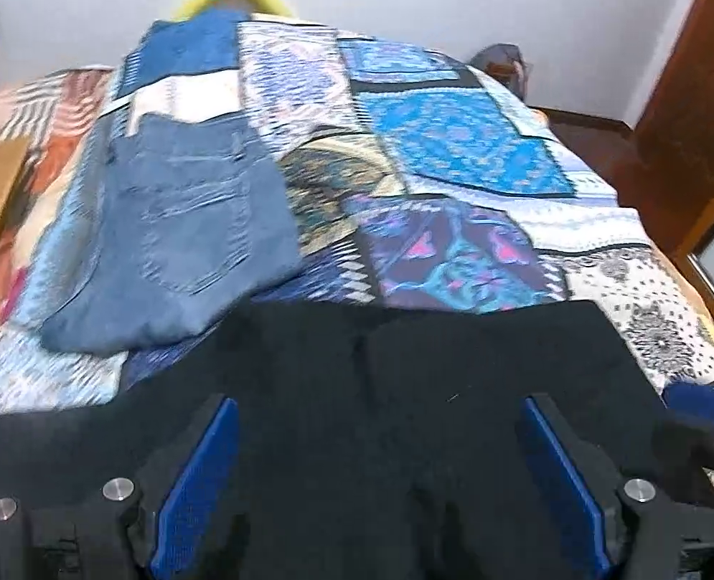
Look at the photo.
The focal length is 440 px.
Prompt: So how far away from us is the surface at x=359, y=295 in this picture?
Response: 307 mm

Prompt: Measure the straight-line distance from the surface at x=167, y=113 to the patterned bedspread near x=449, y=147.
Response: 383 mm

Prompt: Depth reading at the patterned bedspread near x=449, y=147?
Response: 545 mm

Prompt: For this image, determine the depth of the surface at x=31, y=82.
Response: 698 mm

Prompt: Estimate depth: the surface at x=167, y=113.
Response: 527 mm

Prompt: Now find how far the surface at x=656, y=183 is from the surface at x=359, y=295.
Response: 2280 mm

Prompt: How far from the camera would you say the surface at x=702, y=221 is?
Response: 1209 mm

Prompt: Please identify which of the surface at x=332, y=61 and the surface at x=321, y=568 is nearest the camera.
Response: the surface at x=321, y=568

